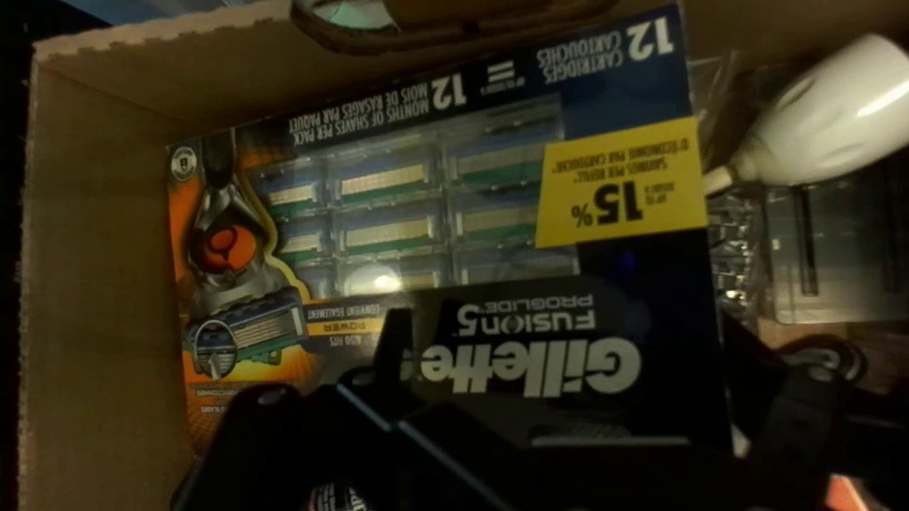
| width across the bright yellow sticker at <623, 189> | 1 inch. |
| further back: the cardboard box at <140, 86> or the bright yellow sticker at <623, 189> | The cardboard box. |
